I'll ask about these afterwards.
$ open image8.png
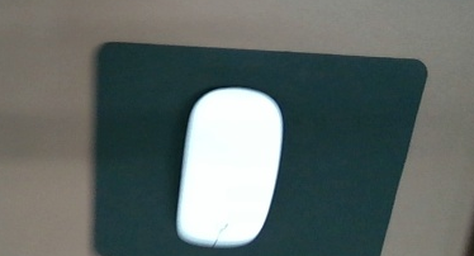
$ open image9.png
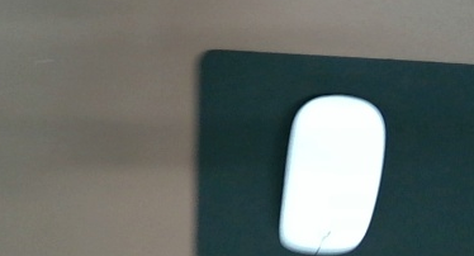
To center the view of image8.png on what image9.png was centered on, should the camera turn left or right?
left
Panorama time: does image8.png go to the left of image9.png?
no
